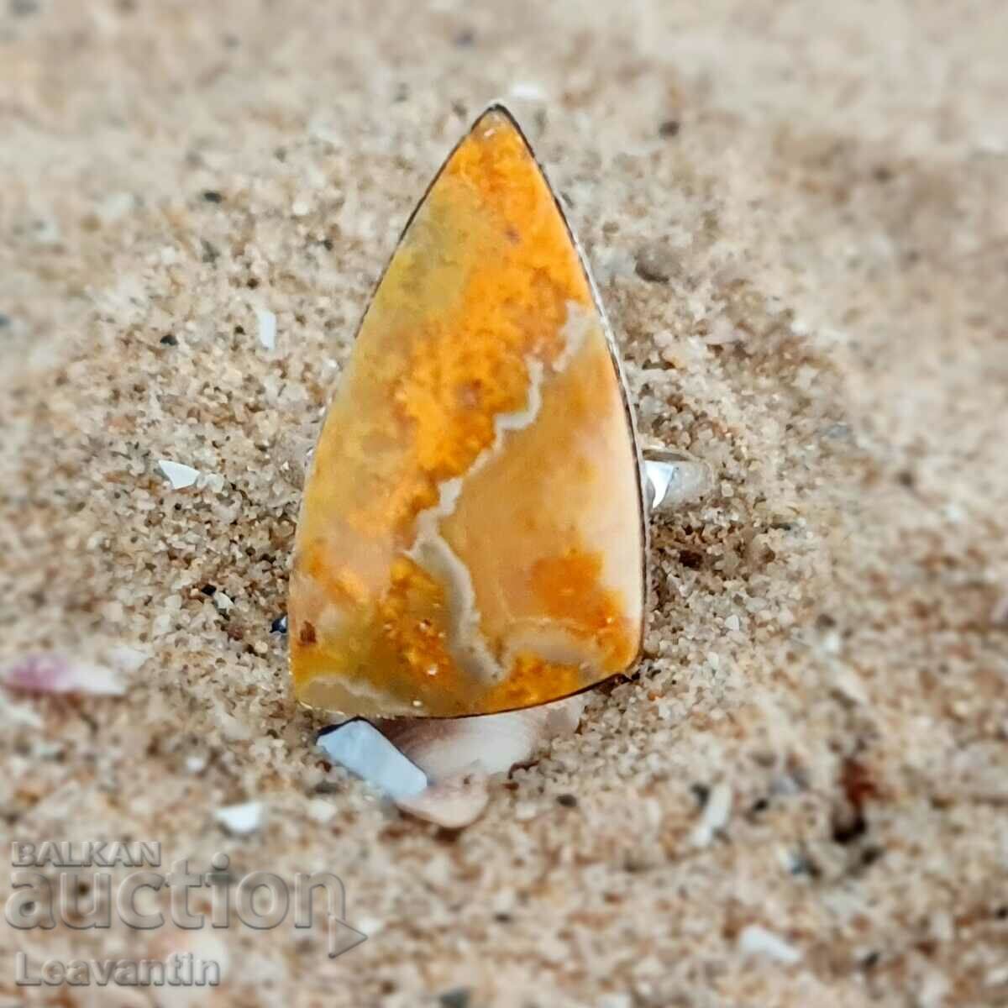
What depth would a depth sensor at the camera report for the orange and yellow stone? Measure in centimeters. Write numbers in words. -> Nine centimetres.
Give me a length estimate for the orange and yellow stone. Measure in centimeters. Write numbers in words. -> Three centimetres.
